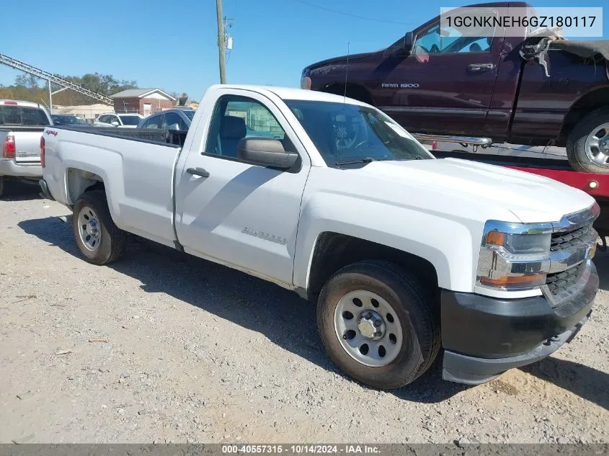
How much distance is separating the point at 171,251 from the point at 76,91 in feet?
243

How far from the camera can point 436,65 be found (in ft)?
18.9

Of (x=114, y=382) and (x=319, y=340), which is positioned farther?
(x=319, y=340)

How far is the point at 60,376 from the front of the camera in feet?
11.0

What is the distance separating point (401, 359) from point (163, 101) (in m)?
68.0

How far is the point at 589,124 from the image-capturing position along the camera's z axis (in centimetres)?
472

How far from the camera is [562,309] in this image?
114 inches

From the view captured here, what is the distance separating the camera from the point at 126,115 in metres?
22.8

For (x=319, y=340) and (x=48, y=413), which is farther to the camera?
(x=319, y=340)

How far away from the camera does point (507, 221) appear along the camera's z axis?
2.70 meters

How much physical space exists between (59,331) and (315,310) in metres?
2.19

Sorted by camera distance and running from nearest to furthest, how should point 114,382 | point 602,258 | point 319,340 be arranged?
point 114,382 < point 319,340 < point 602,258

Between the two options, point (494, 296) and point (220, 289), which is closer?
point (494, 296)

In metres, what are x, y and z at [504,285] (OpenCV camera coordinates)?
(1.10, 0.32, 2.74)

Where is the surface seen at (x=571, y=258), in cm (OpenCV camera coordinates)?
(160, 19, 299)

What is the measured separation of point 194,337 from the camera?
3975mm

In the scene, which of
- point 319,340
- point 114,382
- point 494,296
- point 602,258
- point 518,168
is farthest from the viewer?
point 602,258

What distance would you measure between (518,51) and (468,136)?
1038 mm

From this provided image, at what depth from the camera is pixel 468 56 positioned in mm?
5566

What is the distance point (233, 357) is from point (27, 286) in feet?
8.46

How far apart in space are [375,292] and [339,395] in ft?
2.39

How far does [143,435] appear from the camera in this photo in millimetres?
2801

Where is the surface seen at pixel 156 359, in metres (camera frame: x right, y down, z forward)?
(-1.08, 0.96, 3.61)
